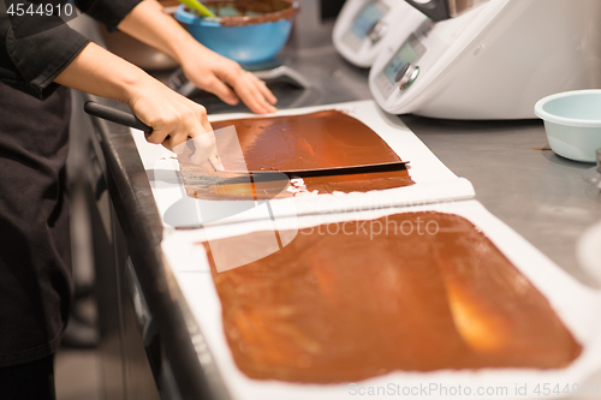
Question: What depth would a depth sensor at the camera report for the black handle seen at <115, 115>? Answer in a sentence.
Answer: Measured from the camera, the black handle seen at <115, 115> is 108.2 cm away.

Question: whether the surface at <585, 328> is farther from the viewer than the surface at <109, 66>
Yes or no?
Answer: no

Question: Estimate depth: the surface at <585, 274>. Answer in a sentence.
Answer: From the viewpoint of this photo, the surface at <585, 274> is 88.0 cm away.

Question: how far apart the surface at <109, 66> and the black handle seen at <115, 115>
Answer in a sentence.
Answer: The vector from the surface at <109, 66> to the black handle seen at <115, 115> has a length of 7.0 cm.

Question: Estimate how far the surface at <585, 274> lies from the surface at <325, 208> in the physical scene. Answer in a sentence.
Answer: The real-world distance between the surface at <325, 208> and the surface at <585, 274> is approximately 32.8 cm.

